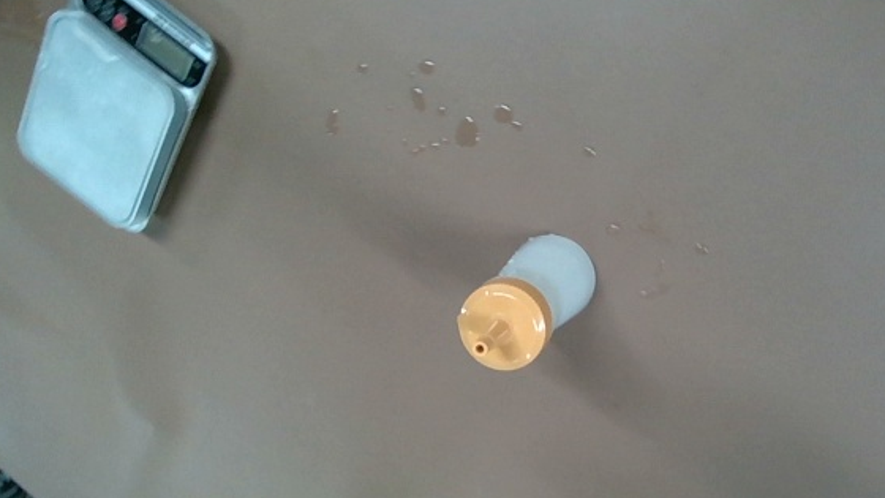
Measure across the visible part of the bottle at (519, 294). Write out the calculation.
True size ~ 4.6 cm
Endpoints: (499, 274), (553, 328)
Apparent size = sqrt((553 - 499)**2 + (328 - 274)**2) = 76 px
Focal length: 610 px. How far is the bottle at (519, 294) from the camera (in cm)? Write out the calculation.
Distance from the camera = focal length * true size / apparent size = 610 * 4.6 / 76 = 36.9 cm
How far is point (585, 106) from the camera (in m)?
0.463
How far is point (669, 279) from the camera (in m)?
0.481
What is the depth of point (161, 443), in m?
0.683
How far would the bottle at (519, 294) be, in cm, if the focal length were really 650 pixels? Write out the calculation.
Distance from the camera = focal length * true size / apparent size = 650 * 4.6 / 76 = 39.3 cm
